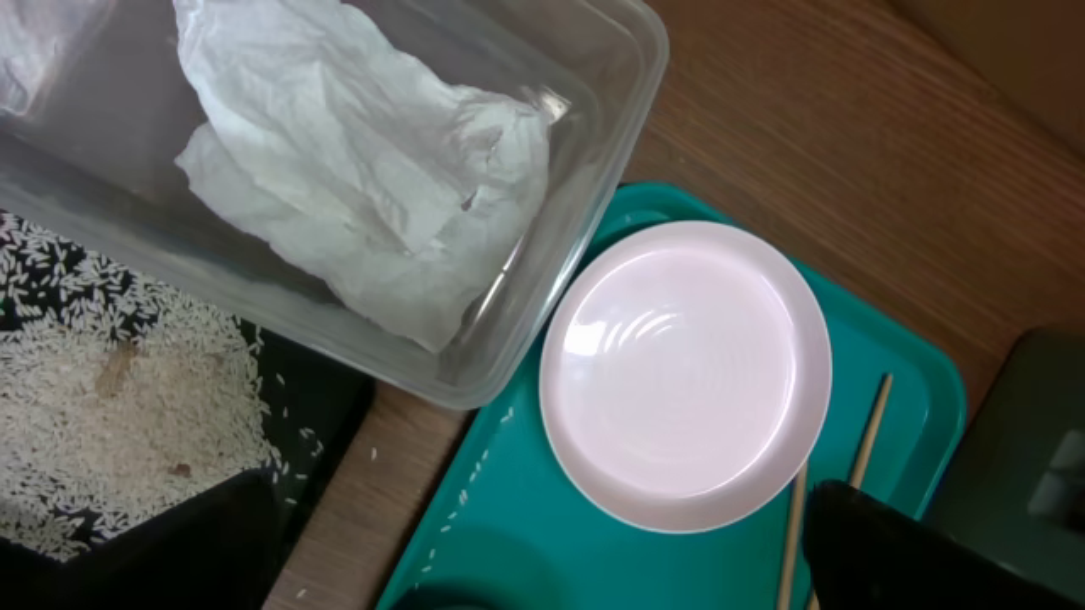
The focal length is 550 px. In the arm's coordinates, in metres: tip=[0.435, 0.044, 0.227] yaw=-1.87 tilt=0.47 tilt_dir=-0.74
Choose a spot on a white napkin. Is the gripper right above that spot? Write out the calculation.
White napkin: at (367, 163)
Where the gripper would land: (472, 378)
Gap right in the image ≈ -0.044 m
Gap up in the image ≈ 0.093 m
Image right, in the arm's axes = (cos(yaw), sin(yaw)) = (cos(-1.87), sin(-1.87)) = (-0.295, -0.956)
Image up, in the arm's axes = (-sin(yaw), cos(yaw)) = (0.956, -0.295)
Move = gap right × image right + gap up × image up = -0.044 × (-0.295, -0.956) + 0.093 × (0.956, -0.295) = (0.102, 0.015) m
Target = tip + move = (0.435, 0.044) + (0.102, 0.015) = (0.537, 0.059) m
Distance to move = √(0.102² + 0.015²) = 0.103 m
Lined up (within 0.02 m)? 0.103 ≥ 0.02, so no
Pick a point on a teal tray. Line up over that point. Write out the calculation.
Teal tray: at (514, 549)
Where the gripper would land: (472, 378)
Gap right in the image ≈ 0.035 m
Gap up in the image ≈ -0.121 m
Image right, in the arm's axes = (cos(yaw), sin(yaw)) = (cos(-1.87), sin(-1.87)) = (-0.295, -0.956)
Image up, in the arm's axes = (-sin(yaw), cos(yaw)) = (0.956, -0.295)
Move = gap right × image right + gap up × image up = 0.035 × (-0.295, -0.956) + (-0.121) × (0.956, -0.295) = (-0.126, 0.002) m
Target = tip + move = (0.435, 0.044) + (-0.126, 0.002) = (0.309, 0.046) m
Distance to move = √((-0.126)² + 0.002²) = 0.126 m
Lined up to begin with (within 0.02 m)? 0.126 ≥ 0.02, so no
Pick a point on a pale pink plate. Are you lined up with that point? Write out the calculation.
Pale pink plate: at (687, 373)
Where the gripper would land: (472, 378)
Gap right in the image ≈ 0.143 m
Gap up in the image ≈ -0.015 m
Image right, in the arm's axes = (cos(yaw), sin(yaw)) = (cos(-1.87), sin(-1.87)) = (-0.295, -0.956)
Image up, in the arm's axes = (-sin(yaw), cos(yaw)) = (0.956, -0.295)
Move = gap right × image right + gap up × image up = 0.143 × (-0.295, -0.956) + (-0.015) × (0.956, -0.295) = (-0.057, -0.132) m
Target = tip + move = (0.435, 0.044) + (-0.057, -0.132) = (0.378, -0.088) m
Distance to move = √((-0.057)² + (-0.132)²) = 0.144 m
Lined up (within 0.02 m)? 0.144 ≥ 0.02, so no
